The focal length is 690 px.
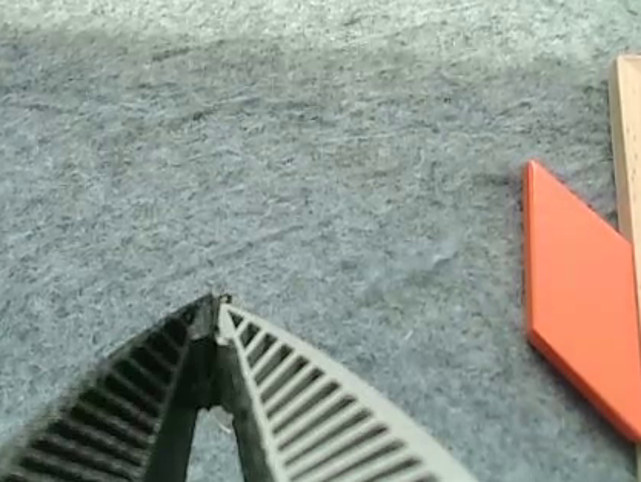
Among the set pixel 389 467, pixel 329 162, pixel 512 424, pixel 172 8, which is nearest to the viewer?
pixel 389 467

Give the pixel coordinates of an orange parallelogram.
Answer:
(584, 299)

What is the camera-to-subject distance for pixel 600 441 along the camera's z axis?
17.7 cm

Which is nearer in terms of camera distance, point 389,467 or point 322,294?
point 389,467

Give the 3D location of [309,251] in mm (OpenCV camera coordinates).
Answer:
(-3, 3, 195)

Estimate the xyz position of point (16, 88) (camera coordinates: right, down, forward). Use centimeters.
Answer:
(-9.8, -4.9, 21.6)

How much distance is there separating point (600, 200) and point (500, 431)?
0.070 meters

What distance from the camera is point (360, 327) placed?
18.7cm

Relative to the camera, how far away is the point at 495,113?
0.210 m

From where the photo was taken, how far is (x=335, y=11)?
0.224 metres

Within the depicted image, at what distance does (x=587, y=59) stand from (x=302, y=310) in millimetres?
116

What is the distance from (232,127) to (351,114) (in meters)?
0.036

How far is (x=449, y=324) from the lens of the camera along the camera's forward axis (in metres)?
0.188

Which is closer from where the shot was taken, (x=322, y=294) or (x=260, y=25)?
(x=322, y=294)

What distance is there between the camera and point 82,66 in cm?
21.9

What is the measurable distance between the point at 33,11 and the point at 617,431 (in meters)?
0.215

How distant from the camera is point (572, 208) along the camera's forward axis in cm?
18.8

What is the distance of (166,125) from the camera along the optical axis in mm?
210
